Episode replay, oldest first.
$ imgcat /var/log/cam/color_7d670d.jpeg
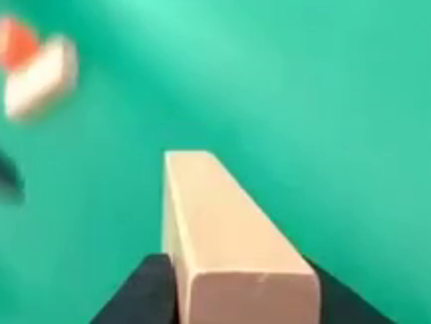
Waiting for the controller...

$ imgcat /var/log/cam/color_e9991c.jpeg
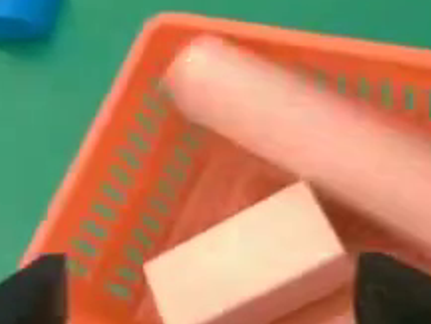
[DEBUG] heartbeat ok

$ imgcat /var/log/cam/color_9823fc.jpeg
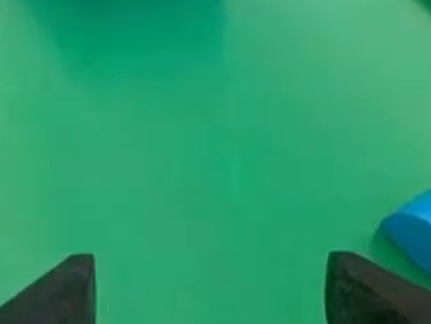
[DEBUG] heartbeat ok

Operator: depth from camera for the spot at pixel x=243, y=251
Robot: 24.1 cm
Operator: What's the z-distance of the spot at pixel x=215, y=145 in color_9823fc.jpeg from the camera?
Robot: 27.7 cm
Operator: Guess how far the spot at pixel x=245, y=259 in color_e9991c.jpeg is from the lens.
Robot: 19.7 cm
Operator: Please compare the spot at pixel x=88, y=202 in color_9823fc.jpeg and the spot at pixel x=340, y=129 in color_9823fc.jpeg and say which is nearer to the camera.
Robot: The spot at pixel x=88, y=202 in color_9823fc.jpeg
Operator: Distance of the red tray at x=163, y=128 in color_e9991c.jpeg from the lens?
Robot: 23.0 cm
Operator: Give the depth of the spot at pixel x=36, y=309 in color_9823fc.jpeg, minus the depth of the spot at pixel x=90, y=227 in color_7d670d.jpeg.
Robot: -26.7 cm
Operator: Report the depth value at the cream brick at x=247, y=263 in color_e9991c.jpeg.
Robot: 19.7 cm
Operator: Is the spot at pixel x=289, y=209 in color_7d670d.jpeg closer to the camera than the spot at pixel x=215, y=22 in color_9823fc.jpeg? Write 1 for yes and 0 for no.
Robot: 1
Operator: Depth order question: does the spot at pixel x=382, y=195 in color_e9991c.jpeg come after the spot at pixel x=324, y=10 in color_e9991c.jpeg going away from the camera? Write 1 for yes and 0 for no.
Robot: 0
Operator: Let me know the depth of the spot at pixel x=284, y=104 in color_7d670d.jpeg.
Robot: 29.9 cm
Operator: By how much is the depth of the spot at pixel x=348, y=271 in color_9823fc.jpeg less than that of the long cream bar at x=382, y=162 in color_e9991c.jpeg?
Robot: 9.9 cm
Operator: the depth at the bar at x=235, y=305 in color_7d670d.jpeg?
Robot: 7.3 cm
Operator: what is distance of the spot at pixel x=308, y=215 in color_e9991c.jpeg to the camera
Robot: 19.7 cm
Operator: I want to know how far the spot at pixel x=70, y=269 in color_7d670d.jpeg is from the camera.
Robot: 34.4 cm
